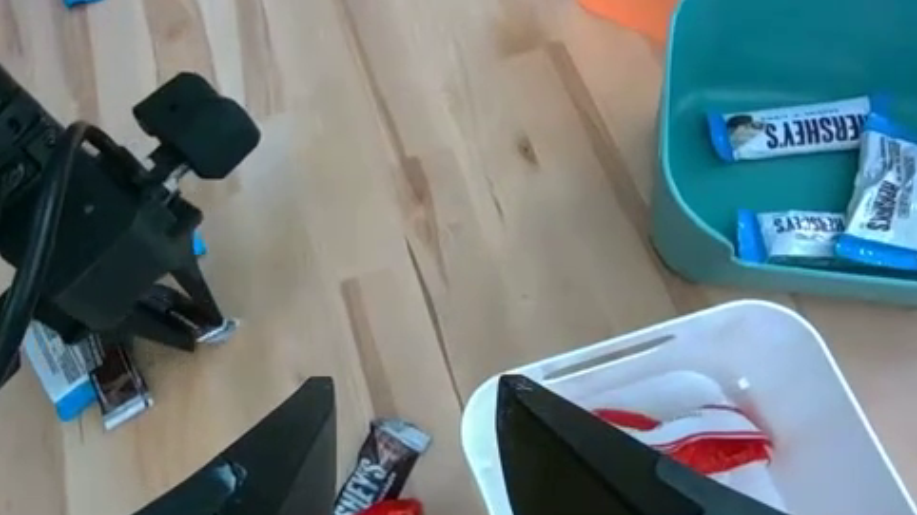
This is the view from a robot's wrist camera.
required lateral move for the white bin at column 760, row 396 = Right
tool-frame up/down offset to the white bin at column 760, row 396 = Down by 78mm
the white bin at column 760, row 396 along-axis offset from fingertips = 143mm
